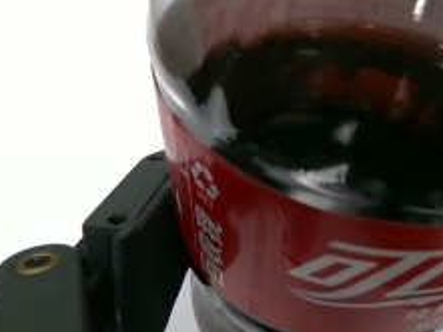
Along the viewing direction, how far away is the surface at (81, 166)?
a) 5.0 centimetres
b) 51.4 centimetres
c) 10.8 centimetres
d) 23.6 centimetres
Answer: d
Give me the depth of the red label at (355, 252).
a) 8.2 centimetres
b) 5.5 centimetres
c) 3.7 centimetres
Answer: b
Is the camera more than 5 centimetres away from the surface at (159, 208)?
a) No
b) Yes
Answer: b
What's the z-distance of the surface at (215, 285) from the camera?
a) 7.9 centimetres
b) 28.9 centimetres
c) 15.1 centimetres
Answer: a
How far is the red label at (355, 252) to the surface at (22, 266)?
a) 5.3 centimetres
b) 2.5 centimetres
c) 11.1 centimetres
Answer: a
